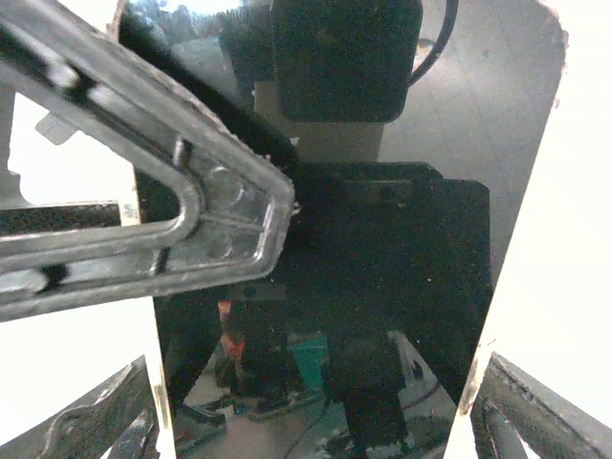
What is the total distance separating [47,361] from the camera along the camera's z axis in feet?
0.91

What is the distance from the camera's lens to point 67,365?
27.4 cm

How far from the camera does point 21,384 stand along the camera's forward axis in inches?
10.80
